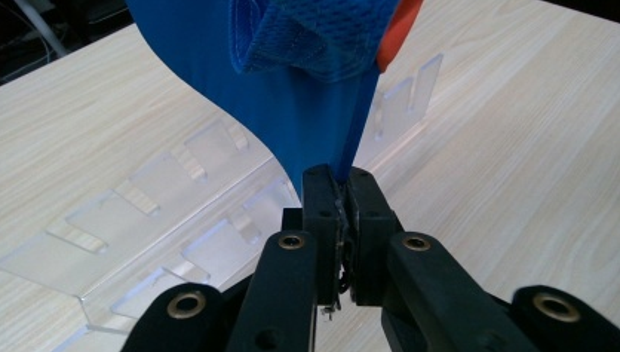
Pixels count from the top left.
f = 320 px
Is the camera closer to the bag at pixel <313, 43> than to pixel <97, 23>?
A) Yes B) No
A
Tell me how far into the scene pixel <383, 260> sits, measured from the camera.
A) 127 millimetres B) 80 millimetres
B
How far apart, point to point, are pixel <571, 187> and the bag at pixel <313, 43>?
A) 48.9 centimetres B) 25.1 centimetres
B
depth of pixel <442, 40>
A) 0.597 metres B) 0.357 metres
B
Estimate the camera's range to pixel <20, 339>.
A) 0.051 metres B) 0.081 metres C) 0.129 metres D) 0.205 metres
D
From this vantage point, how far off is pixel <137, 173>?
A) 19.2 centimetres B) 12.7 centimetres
A
